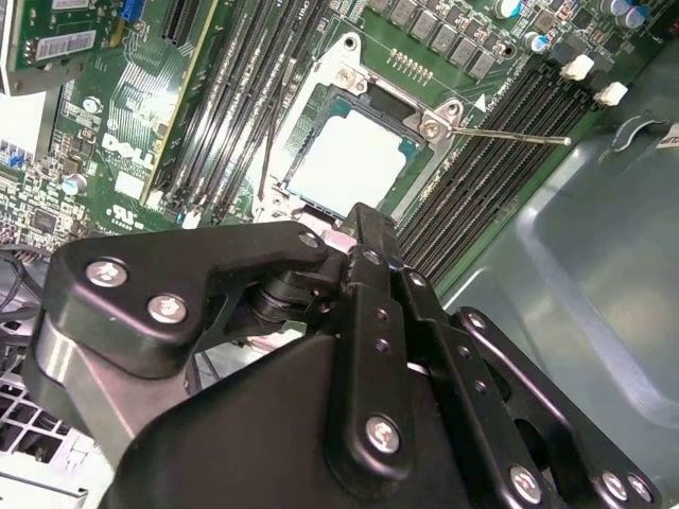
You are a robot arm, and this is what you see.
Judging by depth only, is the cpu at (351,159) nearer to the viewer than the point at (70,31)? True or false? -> False
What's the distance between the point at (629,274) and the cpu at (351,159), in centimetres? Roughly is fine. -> It's about 13 centimetres.
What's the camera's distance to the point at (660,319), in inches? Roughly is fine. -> 6 inches, roughly.
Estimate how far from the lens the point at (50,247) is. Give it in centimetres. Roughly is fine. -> The depth is 24 centimetres.
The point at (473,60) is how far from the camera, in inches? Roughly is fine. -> It's about 7 inches away.
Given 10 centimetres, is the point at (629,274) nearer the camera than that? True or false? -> False
